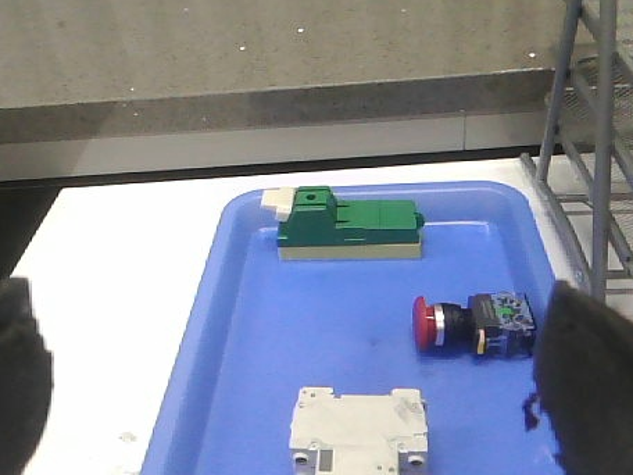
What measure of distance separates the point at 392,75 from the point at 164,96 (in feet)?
0.72

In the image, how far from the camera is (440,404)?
0.45 meters

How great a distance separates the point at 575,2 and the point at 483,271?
210 mm

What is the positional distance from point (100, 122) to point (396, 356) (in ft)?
1.24

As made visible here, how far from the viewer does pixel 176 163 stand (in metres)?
0.70

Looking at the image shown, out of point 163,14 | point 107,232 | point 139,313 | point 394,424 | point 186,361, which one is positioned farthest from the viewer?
point 163,14

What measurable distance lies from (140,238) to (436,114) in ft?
1.00

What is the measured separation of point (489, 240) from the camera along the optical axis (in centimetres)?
57.2

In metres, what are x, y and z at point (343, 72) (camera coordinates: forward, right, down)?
(0.651, 0.026, -0.160)

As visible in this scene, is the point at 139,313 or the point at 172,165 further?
the point at 172,165

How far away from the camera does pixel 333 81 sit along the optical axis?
63.9 cm

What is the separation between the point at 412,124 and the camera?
2.179 feet

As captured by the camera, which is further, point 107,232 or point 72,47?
point 72,47

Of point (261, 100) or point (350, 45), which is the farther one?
point (350, 45)

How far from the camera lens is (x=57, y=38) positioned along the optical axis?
80.3 centimetres

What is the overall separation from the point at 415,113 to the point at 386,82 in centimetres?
4.4

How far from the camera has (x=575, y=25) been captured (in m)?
0.48

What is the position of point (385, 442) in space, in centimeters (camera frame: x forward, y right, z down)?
(38.7, 3.7, 11.1)

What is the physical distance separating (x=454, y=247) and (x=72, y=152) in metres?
0.40

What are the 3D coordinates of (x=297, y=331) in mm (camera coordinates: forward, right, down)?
(510, -14, 69)

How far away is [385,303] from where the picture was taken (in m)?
0.53

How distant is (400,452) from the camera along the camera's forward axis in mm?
382

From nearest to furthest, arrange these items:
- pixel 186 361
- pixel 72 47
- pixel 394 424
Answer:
pixel 394 424 < pixel 186 361 < pixel 72 47
